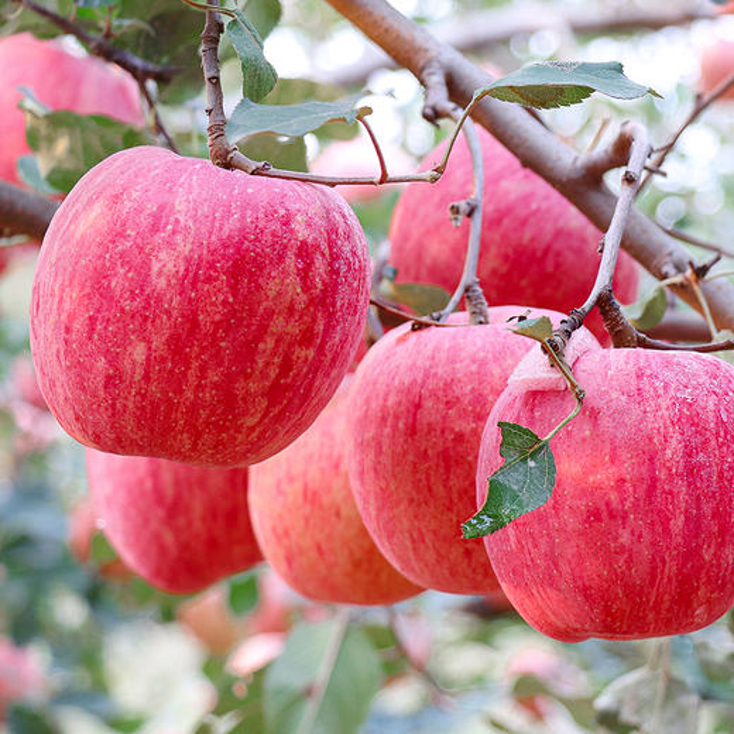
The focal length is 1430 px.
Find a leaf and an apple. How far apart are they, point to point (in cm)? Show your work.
Leaf: at (563, 83), depth: about 34.0 cm
Apple: at (195, 308), depth: about 34.5 cm
Offset in the image plane: about 10.3 cm
Depth offset = 34.5 - 34.0 = 0.5 cm
Distance = sqrt(offset in the image plane^2 + depth offset^2) = sqrt(10.3^2 + 0.5^2) = 10.3 cm
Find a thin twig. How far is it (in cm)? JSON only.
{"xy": [157, 116], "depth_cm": 49.5}
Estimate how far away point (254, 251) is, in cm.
34.5
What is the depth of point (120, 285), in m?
0.35
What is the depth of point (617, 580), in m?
0.34
